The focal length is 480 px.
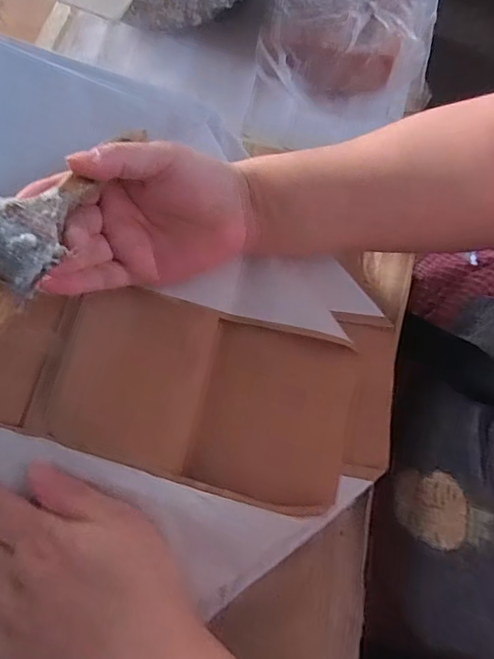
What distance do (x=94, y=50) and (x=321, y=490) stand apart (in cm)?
40.0

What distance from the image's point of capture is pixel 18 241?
0.20m

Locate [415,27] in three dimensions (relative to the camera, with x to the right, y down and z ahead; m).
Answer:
(0.134, -0.241, 0.360)

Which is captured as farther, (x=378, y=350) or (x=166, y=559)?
(x=378, y=350)

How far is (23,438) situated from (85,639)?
98 mm

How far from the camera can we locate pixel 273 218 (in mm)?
290

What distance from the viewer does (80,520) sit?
10.00 inches

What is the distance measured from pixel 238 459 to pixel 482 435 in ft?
0.47

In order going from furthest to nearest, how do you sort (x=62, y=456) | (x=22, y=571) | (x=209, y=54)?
(x=209, y=54) > (x=62, y=456) > (x=22, y=571)

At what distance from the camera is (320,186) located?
0.930 feet

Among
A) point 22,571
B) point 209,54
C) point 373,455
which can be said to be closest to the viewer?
point 22,571

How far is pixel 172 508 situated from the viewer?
10.93 inches

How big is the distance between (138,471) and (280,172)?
0.19m

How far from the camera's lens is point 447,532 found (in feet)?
1.04

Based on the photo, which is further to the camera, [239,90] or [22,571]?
[239,90]

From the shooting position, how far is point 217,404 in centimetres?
30.7

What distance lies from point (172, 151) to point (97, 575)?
0.707 feet

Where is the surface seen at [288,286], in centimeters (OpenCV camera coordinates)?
(2.6, -3.1, 32.1)

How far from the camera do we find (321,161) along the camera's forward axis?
0.29 m

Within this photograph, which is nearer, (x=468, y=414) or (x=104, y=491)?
(x=104, y=491)

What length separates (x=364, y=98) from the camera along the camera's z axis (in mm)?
397

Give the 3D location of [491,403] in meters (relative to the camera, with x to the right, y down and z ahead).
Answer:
(0.140, 0.039, 0.310)

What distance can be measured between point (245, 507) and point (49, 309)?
0.511 ft
